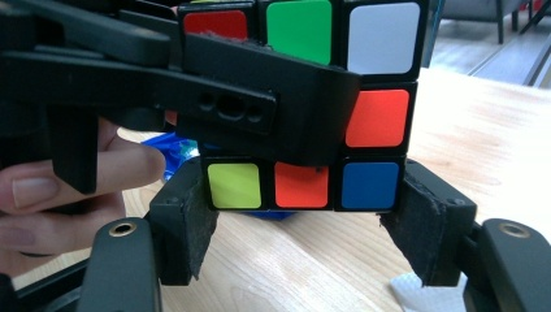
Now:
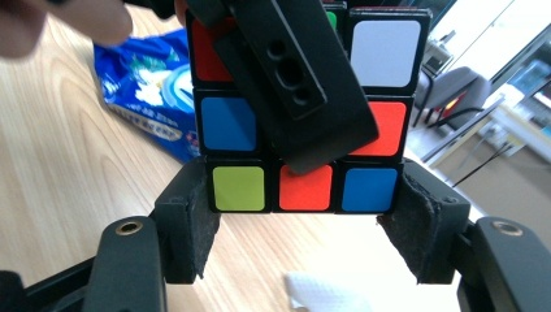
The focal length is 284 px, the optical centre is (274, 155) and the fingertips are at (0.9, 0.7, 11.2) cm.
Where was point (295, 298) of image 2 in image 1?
[408, 306]
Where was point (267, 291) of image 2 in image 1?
[373, 309]
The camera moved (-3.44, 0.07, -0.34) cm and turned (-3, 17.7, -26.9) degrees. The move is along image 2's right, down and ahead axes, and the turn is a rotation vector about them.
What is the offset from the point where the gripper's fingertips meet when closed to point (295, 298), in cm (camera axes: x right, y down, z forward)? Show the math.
In image 1: (408, 306)
Lens distortion: small
With the camera's turn undone = (408, 306) rotated by (3, -17.7, 26.9) degrees = (242, 302)
Parallax in x = 242 − 295 = -53 px
Pixels from centre = 242 − 274 = -32 px
Depth = (focal length × move right − pixels from centre × move ahead) ÷ parallax = (284 × (-3.44) − (-32) × (-0.34)) ÷ (-53) = (-976.96 − 10.88) ÷ (-53) = -987.84 ÷ (-53) = 18.6 cm
Right of the camera = (x − centre x) × depth ÷ focal length = (295 − 274) × 18.6 ÷ 284 = 1.4 cm
Down from the camera = (y − centre y) × depth ÷ focal length = (298 − 155) × 18.6 ÷ 284 = 9.4 cm
Offset = (right, down, depth) − fingertips = (1.4, 9.4, 18.6) − (0.9, 0.7, 11.2) = (0.5, 8.7, 7.4) cm
Between the fingers? no
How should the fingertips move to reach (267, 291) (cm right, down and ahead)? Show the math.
In image 1: (373, 309)
Lens distortion: small
With the camera's turn undone = (373, 309) rotated by (3, -17.7, 26.9) degrees = (211, 295)
Parallax in x = 211 − 267 = -56 px
Pixels from centre = 211 − 274 = -63 px
Depth = (focal length × move right − pixels from centre × move ahead) ÷ parallax = (284 × (-3.44) − (-63) × (-0.34)) ÷ (-56) = (-976.96 − 21.42) ÷ (-56) = -998.38 ÷ (-56) = 17.8 cm
Right of the camera = (x − centre x) × depth ÷ focal length = (267 − 274) × 17.8 ÷ 284 = -0.4 cm
Down from the camera = (y − centre y) × depth ÷ focal length = (291 − 155) × 17.8 ÷ 284 = 8.5 cm
Offset = (right, down, depth) − fingertips = (-0.4, 8.5, 17.8) − (0.9, 0.7, 11.2) = (-1.3, 7.8, 6.6) cm
Between the fingers? no
